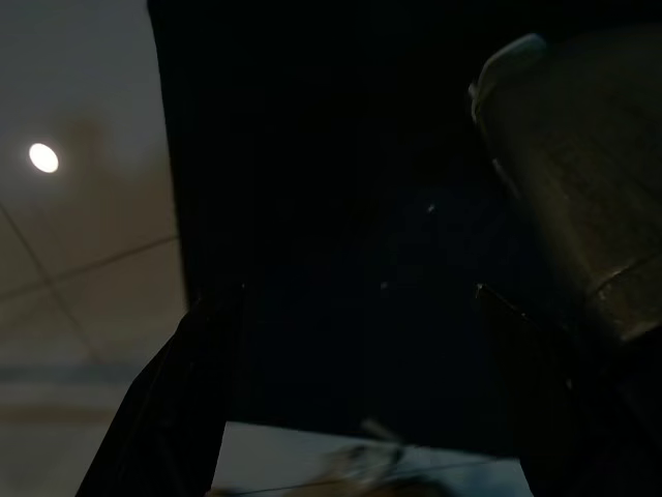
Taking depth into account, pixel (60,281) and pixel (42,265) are 0.042 m apart.
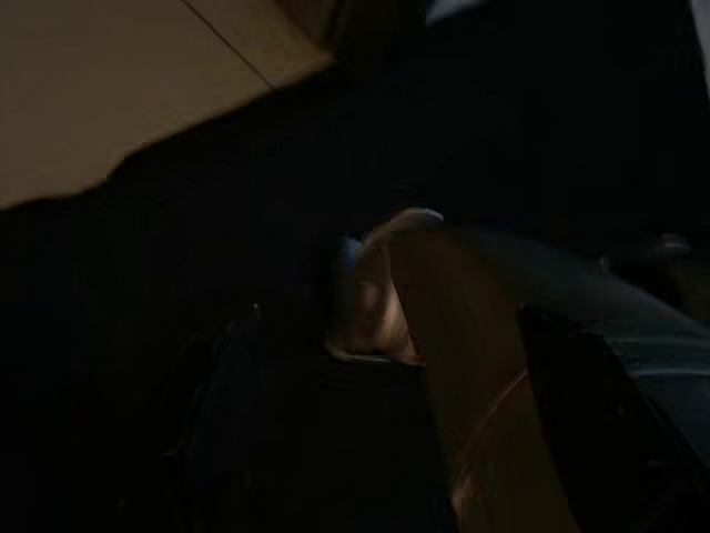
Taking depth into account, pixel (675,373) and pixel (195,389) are 0.155 m apart.
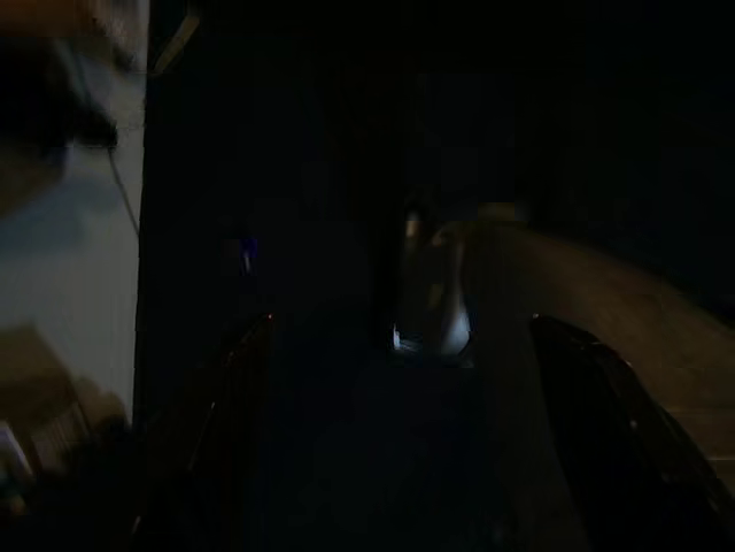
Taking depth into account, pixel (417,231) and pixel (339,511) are 0.487 m apart.
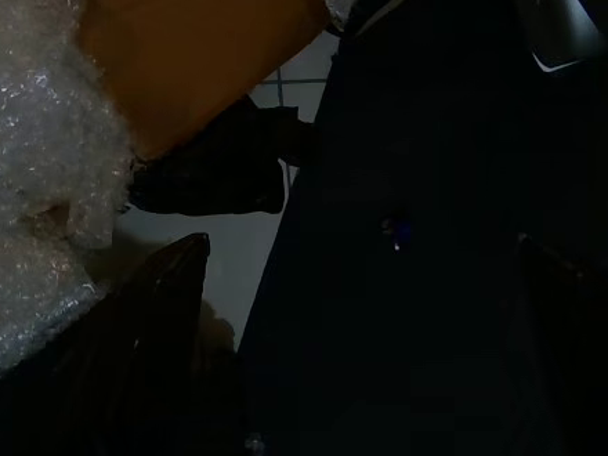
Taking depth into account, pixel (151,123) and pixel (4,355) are 0.150 m apart.
